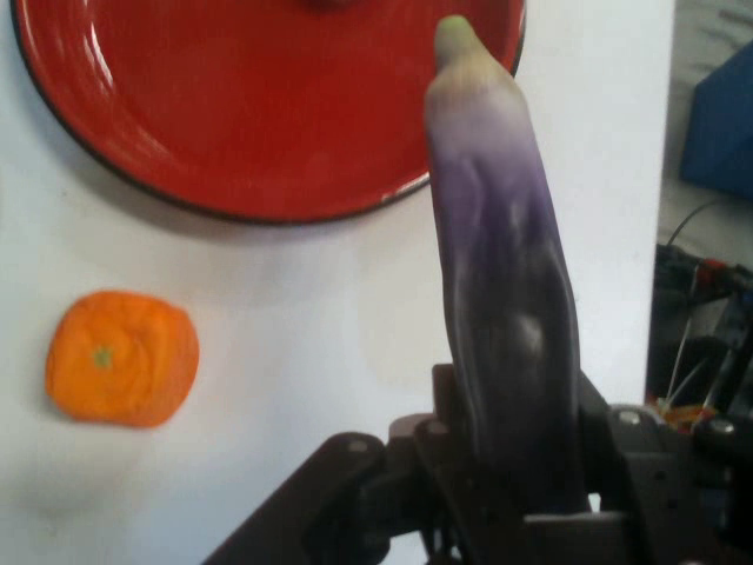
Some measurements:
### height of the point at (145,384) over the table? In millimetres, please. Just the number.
46

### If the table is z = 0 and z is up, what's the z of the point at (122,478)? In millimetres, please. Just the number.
0

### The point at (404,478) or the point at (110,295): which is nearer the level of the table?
point at (110,295)

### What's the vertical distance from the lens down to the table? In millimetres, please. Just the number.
345

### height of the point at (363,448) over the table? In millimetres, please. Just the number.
209

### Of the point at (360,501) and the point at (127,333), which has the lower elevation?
point at (127,333)

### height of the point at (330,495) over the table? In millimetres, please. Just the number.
223

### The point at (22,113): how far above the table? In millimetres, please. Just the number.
0

